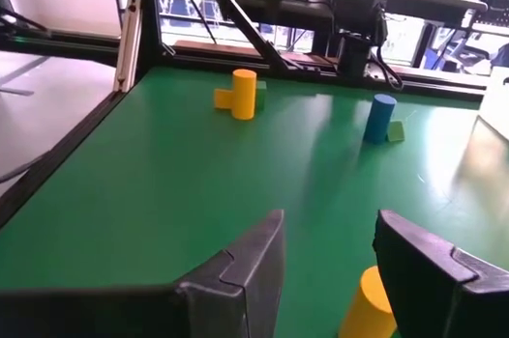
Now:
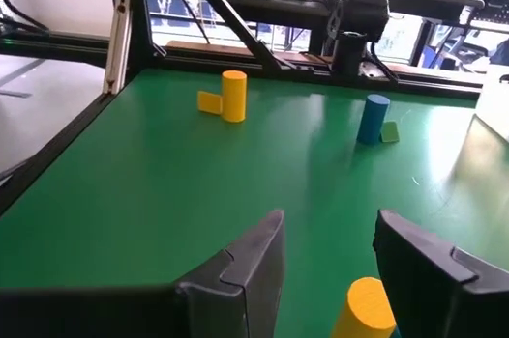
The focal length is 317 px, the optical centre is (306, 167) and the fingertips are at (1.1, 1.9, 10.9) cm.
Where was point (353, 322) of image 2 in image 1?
[367, 307]
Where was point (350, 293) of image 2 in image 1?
[363, 279]
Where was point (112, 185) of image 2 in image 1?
[125, 182]
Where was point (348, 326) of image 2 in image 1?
[362, 312]
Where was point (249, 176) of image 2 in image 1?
[258, 173]
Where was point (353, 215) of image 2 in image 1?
[357, 213]
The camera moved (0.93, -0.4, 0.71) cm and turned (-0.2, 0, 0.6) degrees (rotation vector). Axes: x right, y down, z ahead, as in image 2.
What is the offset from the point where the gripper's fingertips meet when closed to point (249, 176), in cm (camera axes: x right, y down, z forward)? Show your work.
In image 1: (258, 173)
Lens distortion: small
Corrected for the turn = (258, 173) rotated by (0.2, 0, -0.6) degrees = (258, 172)
Parallax in x = 258 - 249 = 9 px, too small to triangulate
Depth by eye ≈ 33.2 cm
Right of the camera = (x - centre x) * depth / focal length = (249 - 306) * 33.2 / 317 = -6.0 cm
Down from the camera = (y - centre y) * depth / focal length = (176 - 167) * 33.2 / 317 = 0.9 cm
Offset = (right, down, depth) - fingertips = (-6.0, 0.9, 33.2) - (1.1, 1.9, 10.9) = (-7.1, -1.0, 22.3) cm
Between the fingers? no
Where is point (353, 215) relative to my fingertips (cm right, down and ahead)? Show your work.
In image 1: (357, 213)
Lens distortion: small
Corrected for the turn = (357, 213) rotated by (0.2, 0, -0.6) degrees = (357, 211)
Parallax in x = 357 - 353 = 4 px, too small to triangulate
Depth by eye ≈ 30.7 cm
Right of the camera = (x - centre x) * depth / focal length = (353 - 306) * 30.7 / 317 = 4.6 cm
Down from the camera = (y - centre y) * depth / focal length = (215 - 167) * 30.7 / 317 = 4.6 cm
Offset = (right, down, depth) - fingertips = (4.6, 4.6, 30.7) - (1.1, 1.9, 10.9) = (3.5, 2.7, 19.8) cm
Between the fingers? no
